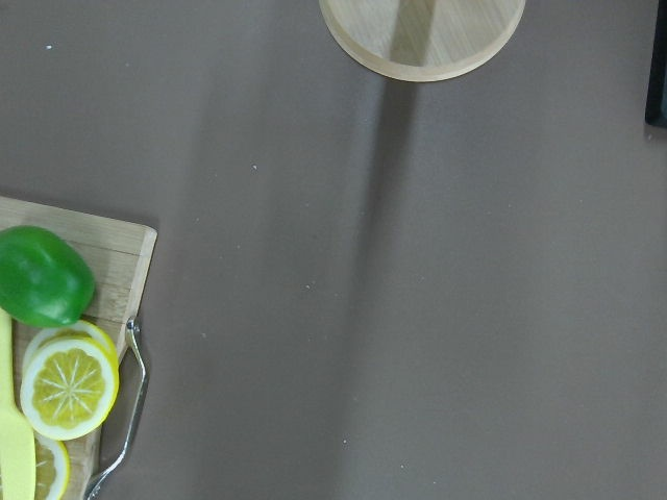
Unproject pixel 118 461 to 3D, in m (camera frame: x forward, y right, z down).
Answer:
(0.316, -0.142, 0.140)

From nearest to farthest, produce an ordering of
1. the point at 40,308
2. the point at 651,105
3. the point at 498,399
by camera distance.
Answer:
the point at 40,308
the point at 498,399
the point at 651,105

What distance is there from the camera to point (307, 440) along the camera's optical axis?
0.315 m

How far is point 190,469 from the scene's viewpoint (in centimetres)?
31.4

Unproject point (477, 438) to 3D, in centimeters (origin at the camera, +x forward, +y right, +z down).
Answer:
(31.1, 9.2, 12.3)

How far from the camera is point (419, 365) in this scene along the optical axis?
319 mm

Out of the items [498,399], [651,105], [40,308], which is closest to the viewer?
[40,308]

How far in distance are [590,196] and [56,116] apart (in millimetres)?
382

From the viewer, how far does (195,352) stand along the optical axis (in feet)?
1.064

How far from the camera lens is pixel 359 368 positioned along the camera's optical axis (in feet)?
1.048

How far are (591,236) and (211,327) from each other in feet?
0.868

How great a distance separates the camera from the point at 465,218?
33.0 cm

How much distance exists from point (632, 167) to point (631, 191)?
17 millimetres

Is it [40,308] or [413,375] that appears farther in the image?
[413,375]

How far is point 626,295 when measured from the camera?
32.0 centimetres

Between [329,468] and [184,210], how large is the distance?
19.9 cm

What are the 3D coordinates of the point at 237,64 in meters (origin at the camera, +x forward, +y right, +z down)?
(0.351, -0.071, -0.134)

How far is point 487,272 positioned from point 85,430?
27.0 centimetres

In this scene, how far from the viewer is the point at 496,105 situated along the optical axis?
340mm

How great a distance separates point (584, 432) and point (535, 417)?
0.106 ft

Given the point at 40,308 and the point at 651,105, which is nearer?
the point at 40,308

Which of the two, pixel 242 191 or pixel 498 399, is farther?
pixel 242 191

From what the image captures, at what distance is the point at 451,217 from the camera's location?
1.085ft
